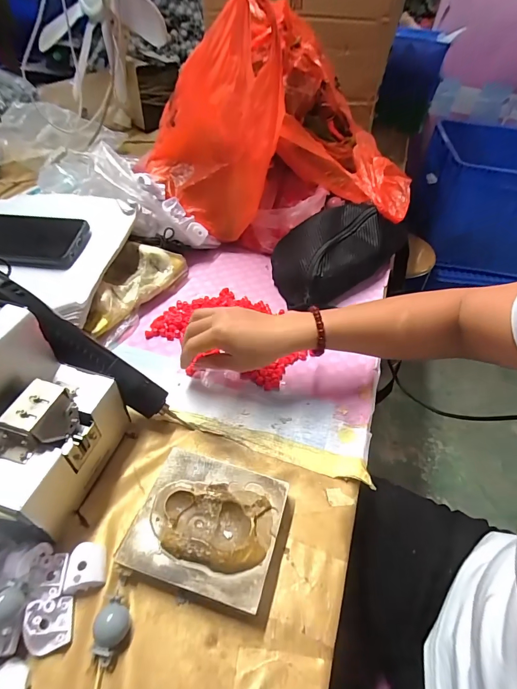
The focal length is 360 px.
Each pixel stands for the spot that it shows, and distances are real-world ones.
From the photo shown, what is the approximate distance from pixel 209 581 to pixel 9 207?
2.086 feet

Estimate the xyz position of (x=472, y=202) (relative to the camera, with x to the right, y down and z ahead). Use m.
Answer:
(0.758, -0.500, 1.286)

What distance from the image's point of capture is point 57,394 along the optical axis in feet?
0.954

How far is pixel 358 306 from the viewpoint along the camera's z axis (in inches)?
15.29

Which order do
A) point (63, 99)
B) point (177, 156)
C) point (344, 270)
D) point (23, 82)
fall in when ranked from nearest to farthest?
point (344, 270) < point (177, 156) < point (23, 82) < point (63, 99)

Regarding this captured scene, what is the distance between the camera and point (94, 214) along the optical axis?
1.837ft

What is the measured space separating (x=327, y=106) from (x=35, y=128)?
0.699 metres

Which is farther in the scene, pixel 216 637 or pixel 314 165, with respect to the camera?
pixel 314 165

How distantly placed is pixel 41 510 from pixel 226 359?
209 millimetres

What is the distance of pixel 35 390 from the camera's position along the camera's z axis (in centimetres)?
29.0

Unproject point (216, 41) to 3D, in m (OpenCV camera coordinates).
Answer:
(-0.053, -0.391, 0.485)

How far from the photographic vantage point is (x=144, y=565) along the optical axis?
274mm

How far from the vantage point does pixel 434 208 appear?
4.270 ft

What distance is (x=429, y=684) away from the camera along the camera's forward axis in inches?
11.17

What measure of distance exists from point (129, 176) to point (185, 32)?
179.9cm

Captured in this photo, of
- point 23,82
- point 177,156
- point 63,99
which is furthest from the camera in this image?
point 63,99

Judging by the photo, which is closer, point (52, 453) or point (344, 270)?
point (52, 453)

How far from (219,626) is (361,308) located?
31.2 cm

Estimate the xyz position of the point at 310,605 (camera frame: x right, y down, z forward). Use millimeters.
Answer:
(41, 206, 278)

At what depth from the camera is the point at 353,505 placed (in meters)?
0.334

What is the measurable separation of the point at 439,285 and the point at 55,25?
1512mm

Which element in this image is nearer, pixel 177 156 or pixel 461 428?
pixel 177 156

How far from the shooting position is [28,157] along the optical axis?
941mm
